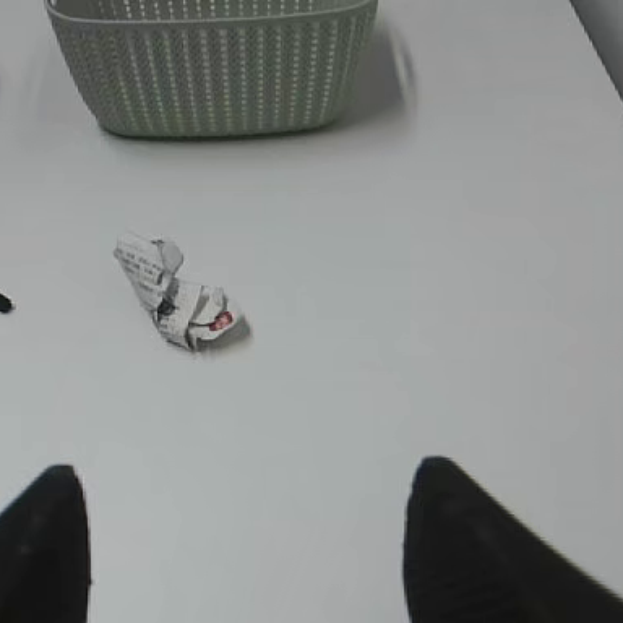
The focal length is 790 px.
**Is the paper at (176, 296) to the gripper's left or to its right?**
left

**Along the gripper's pointing direction, how far is the fingertip plane from the paper at (176, 296)? Round it.**
12 inches

